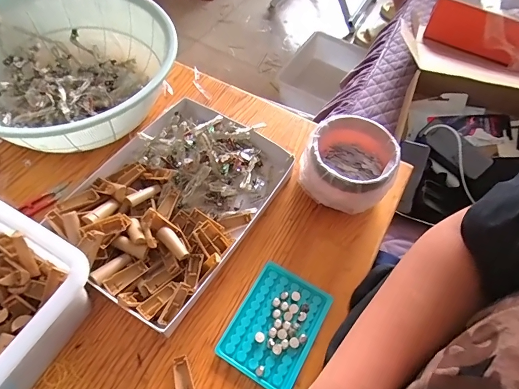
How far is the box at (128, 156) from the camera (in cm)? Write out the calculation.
Edge pixels: (265, 135), (130, 315)
Physical span ≈ 30.7 cm
Apparent span = √((265 − 130)² + (315 − 135)²) = 225 px
Focal length ≈ 360 px
Distance from the camera = focal length × physical span ÷ apparent span = 360 × 30.7 ÷ 225 = 49.1 cm
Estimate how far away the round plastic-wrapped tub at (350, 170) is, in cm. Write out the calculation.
Edge pixels: (300, 163), (399, 163)
Physical span ≈ 14.4 cm
Apparent span = 399 − 300 = 99 px
Distance from the camera = focal length × physical span ÷ apparent span = 360 × 14.4 ÷ 99 = 52.4 cm
